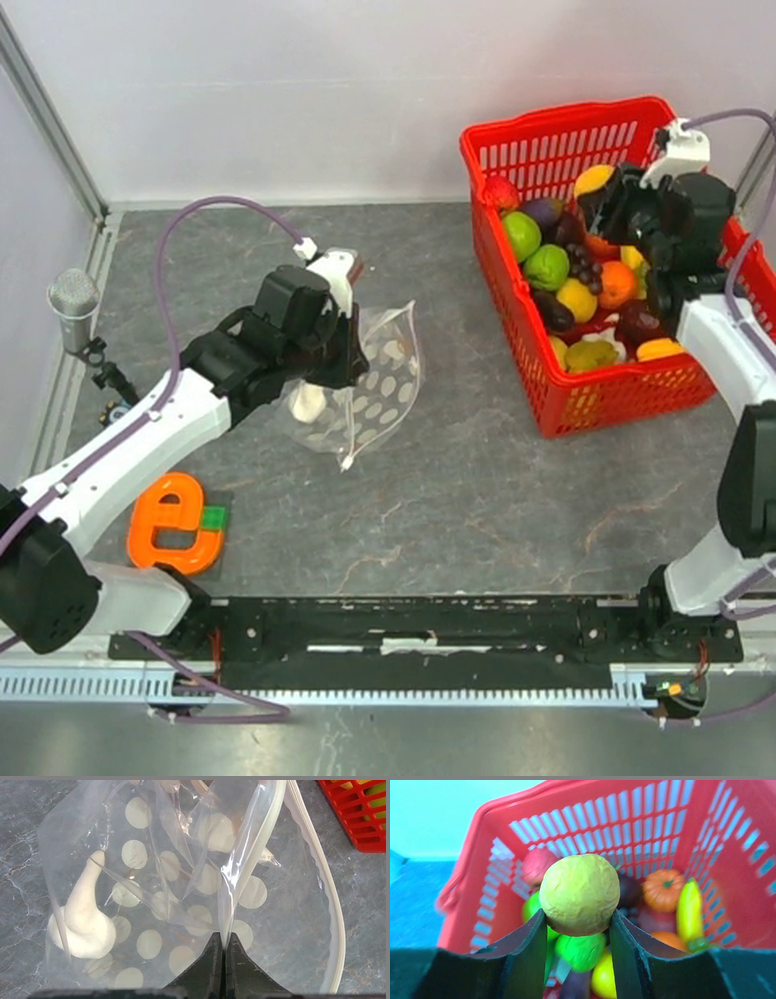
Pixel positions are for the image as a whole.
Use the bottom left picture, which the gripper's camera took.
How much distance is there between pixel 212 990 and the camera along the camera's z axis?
0.246 ft

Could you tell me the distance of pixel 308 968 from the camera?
1.139 feet

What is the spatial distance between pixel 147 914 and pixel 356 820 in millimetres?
275

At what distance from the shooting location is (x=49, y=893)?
0.983 ft

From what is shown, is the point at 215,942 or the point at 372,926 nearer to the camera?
the point at 215,942

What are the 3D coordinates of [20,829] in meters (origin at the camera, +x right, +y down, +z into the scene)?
(-0.168, -0.058, 0.296)

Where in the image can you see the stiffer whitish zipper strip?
(337, 909)

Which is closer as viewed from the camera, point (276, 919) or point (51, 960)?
point (51, 960)

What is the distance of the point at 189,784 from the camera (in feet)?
1.046

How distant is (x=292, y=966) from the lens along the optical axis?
344 millimetres

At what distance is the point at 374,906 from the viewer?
0.365 meters

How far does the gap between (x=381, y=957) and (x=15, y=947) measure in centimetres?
46.1

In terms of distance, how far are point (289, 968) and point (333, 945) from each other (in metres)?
0.073

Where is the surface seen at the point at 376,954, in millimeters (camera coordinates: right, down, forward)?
(268, 95, 366)

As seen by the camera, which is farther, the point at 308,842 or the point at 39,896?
the point at 308,842

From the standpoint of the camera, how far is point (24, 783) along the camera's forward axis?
0.297 m

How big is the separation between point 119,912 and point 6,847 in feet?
0.404

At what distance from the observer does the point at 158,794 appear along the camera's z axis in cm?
31.3
